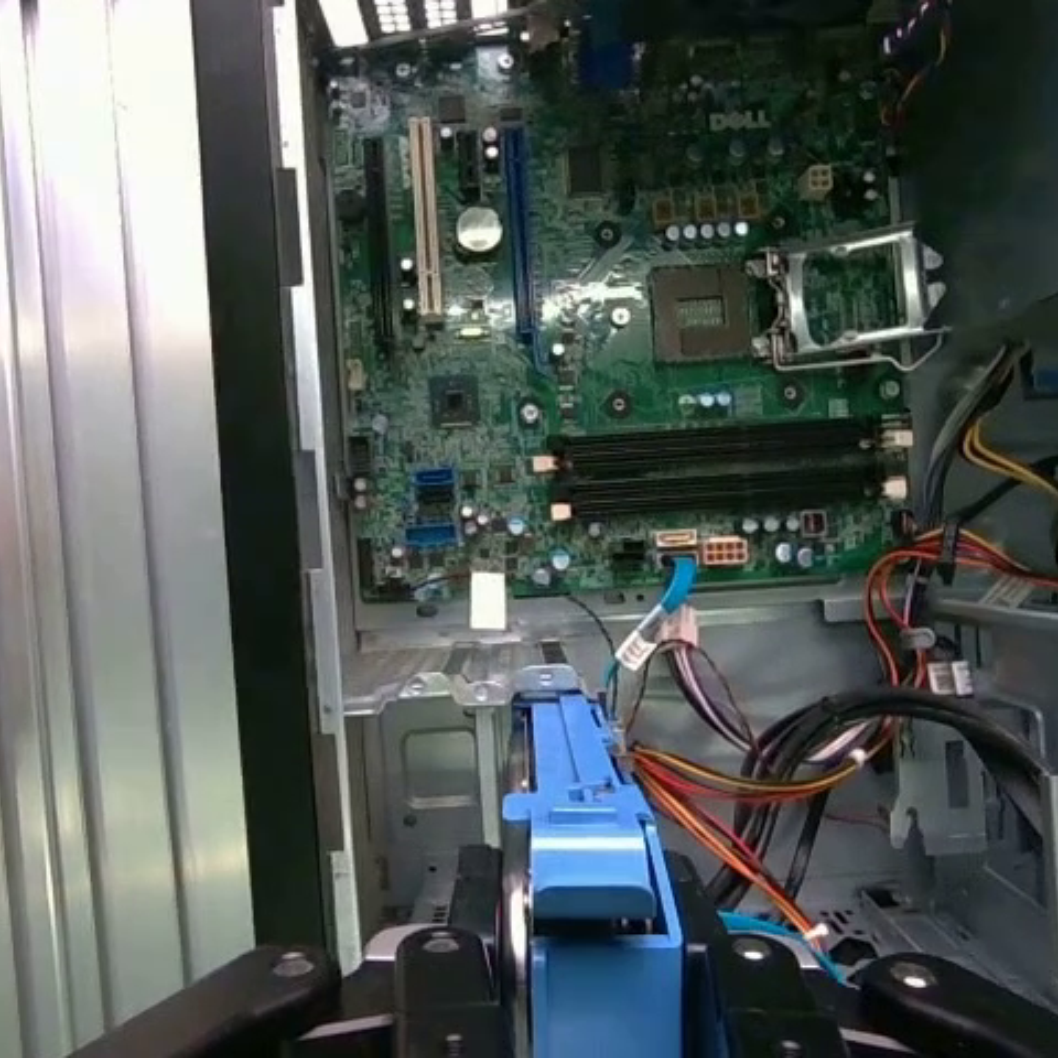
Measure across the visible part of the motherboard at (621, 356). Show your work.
Real span ≈ 23.0 cm
Opposite edges: (610, 65), (631, 585)
Span in pixels = √((631 − 610)² + (585 − 65)²) = 520 px
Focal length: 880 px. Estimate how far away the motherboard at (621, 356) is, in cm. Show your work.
Distance = focal length × real span ÷ span in pixels = 880 × 23.0 ÷ 520 = 38.9 cm
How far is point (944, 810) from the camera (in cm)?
34.0
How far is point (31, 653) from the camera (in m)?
0.41
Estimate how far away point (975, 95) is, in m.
0.32
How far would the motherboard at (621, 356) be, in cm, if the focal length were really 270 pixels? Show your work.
Distance = focal length × real span ÷ span in pixels = 270 × 23.0 ÷ 520 = 11.9 cm
